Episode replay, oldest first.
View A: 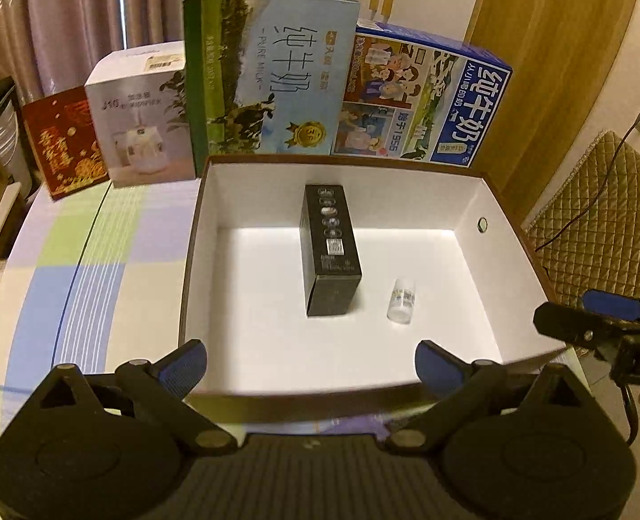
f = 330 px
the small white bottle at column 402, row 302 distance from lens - 0.357 m.
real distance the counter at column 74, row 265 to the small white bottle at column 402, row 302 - 0.412 m.
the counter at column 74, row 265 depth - 0.347 m.
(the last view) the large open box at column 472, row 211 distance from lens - 0.424 m.
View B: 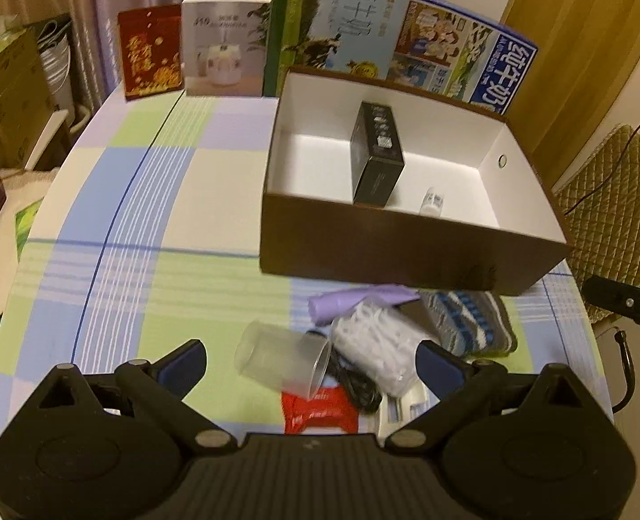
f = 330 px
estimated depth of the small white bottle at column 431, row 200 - 0.417 m.
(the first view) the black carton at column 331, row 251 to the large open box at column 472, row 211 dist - 0.234 m.
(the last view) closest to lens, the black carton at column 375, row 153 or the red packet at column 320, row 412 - The red packet.
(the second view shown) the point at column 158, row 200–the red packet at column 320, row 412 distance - 0.306 m.
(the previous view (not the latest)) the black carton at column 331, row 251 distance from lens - 0.317 m.
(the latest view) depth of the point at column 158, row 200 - 0.374 m.
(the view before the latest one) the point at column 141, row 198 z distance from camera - 0.433 m.
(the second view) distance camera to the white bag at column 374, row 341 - 0.273 m.
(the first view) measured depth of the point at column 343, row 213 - 0.350 m.
